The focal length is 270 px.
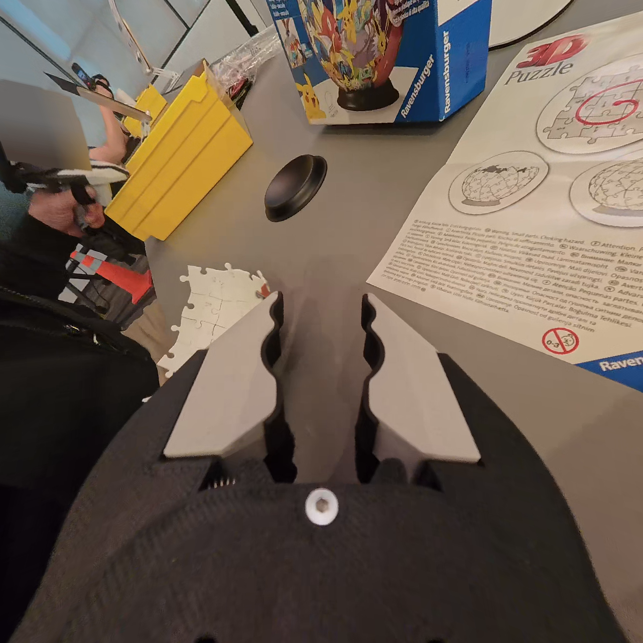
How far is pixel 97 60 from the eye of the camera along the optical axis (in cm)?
337.6

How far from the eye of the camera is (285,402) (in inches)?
7.65

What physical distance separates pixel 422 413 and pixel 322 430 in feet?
0.35

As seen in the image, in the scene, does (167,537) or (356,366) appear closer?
(167,537)

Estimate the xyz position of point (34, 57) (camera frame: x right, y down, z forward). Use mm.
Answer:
(-3311, -3045, 3111)

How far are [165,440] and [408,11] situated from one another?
0.856ft

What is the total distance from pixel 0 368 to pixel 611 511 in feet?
1.33

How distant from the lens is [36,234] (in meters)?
0.46

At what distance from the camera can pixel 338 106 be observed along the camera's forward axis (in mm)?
269

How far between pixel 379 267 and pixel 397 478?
156 millimetres

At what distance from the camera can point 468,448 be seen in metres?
0.06

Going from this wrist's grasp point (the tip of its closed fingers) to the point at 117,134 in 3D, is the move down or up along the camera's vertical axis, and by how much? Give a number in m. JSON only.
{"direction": "up", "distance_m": 1.257}

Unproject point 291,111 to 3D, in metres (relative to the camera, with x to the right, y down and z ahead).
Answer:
(-0.048, -0.331, 0.426)

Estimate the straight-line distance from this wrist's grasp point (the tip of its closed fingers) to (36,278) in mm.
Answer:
592

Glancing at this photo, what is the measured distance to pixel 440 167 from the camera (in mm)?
198

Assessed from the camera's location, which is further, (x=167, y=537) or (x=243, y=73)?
(x=243, y=73)

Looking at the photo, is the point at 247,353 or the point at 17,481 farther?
the point at 17,481

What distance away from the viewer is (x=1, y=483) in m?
0.19

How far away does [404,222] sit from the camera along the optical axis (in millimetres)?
197

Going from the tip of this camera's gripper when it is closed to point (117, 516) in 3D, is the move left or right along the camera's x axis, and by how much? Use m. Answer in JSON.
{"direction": "left", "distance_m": 0.039}

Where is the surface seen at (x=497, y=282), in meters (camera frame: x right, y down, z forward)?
(0.092, -0.020, 0.142)

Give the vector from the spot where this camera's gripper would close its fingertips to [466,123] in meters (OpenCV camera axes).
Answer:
(0.107, -0.132, 0.048)

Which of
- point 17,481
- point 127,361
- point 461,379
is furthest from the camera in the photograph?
point 127,361

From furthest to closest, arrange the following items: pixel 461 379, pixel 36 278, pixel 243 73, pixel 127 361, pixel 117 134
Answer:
pixel 117 134 > pixel 243 73 > pixel 36 278 > pixel 127 361 > pixel 461 379

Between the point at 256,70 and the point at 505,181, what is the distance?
806 mm

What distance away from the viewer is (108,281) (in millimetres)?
3748
